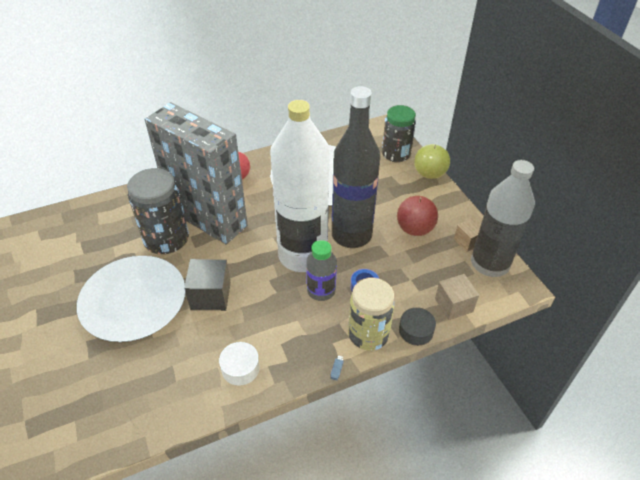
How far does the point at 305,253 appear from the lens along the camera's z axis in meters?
0.97

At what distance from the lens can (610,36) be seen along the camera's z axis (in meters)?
0.94

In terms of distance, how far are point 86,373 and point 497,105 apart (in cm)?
96.2

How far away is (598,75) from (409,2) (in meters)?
2.35

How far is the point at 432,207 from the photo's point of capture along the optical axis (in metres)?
1.03

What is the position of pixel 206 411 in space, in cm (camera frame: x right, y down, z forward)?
(-16.3, 24.6, 83.3)

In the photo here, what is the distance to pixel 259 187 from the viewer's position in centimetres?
115.1

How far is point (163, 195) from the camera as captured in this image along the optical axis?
937 millimetres

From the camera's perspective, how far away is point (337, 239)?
1044mm

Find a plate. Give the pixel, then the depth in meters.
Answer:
[130,298], 0.963 meters

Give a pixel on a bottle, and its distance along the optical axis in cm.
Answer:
(321, 271), 90.9 cm

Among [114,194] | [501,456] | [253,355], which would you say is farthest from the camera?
[501,456]

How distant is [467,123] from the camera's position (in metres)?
1.38

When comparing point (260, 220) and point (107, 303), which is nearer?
point (107, 303)

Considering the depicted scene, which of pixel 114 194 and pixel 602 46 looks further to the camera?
pixel 114 194

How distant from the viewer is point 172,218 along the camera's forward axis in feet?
3.21

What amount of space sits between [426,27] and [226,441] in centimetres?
227.9

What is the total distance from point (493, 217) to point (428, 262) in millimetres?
155

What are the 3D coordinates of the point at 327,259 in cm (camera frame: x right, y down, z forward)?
(1.2, 3.0, 90.6)
